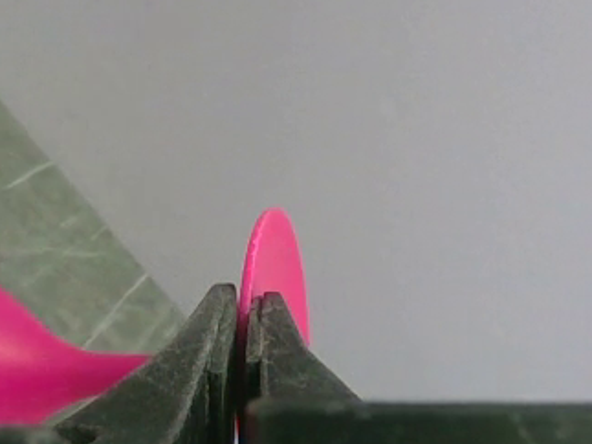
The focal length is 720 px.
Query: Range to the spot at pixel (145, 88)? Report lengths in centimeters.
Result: about 57.1 cm
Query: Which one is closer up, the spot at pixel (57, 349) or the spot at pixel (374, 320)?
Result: the spot at pixel (57, 349)
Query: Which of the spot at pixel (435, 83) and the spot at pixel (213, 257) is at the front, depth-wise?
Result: the spot at pixel (435, 83)
